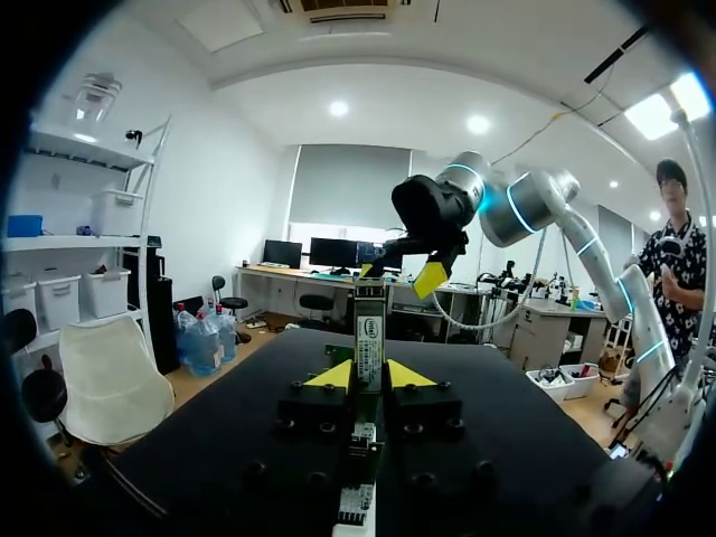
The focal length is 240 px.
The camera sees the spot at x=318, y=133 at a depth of two hundred seventy-five centimetres.
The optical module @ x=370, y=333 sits eleven centimetres from the camera.
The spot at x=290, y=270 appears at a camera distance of two hundred ninety-two centimetres.
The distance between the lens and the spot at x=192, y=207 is one hundred seventy-seven centimetres.
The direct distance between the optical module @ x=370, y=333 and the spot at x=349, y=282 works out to two hundred thirty-three centimetres.
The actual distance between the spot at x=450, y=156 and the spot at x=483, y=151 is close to fifty-three centimetres.
